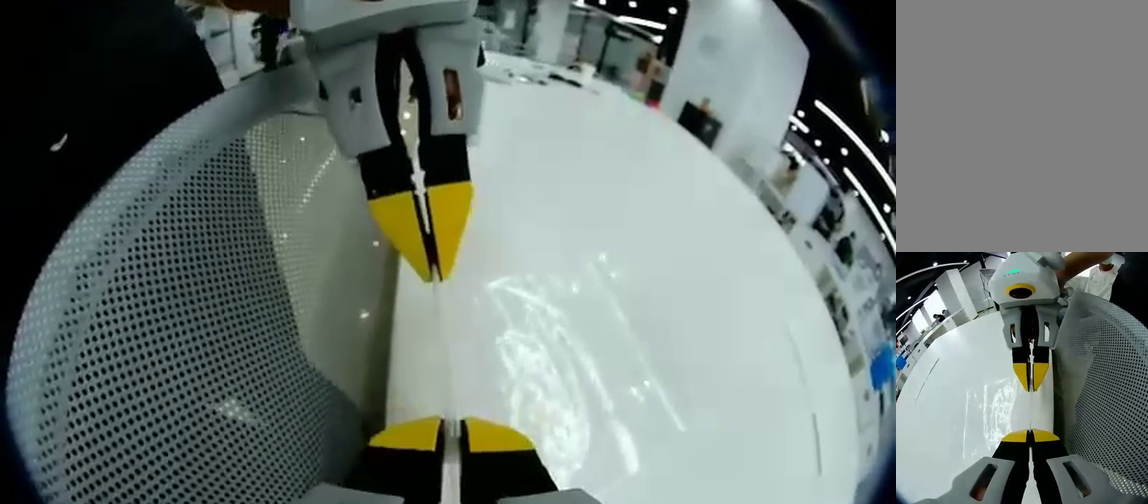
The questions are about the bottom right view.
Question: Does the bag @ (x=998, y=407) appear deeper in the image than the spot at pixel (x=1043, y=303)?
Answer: Yes

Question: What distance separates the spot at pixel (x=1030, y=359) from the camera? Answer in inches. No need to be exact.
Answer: 6 in

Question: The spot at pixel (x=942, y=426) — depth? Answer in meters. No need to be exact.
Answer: 0.22 m

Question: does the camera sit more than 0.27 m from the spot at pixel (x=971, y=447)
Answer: No

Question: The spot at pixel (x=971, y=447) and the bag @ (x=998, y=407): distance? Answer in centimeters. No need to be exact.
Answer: 10 cm

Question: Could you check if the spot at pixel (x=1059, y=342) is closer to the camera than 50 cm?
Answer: Yes

